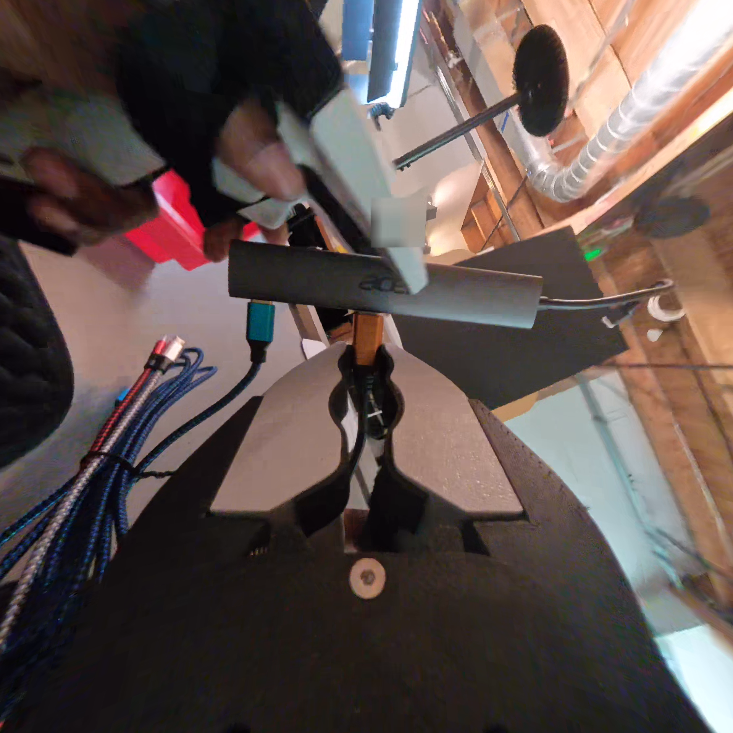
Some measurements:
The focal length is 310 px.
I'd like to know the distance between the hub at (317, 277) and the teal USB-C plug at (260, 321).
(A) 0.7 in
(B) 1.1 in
B
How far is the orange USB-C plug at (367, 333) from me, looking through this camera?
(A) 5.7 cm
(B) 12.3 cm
B
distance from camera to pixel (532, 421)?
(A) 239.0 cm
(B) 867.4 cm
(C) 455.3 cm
C
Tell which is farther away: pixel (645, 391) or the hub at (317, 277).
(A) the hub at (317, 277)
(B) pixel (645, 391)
B
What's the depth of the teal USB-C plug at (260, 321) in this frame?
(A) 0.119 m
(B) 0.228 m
A
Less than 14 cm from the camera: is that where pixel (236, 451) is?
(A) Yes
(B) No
A
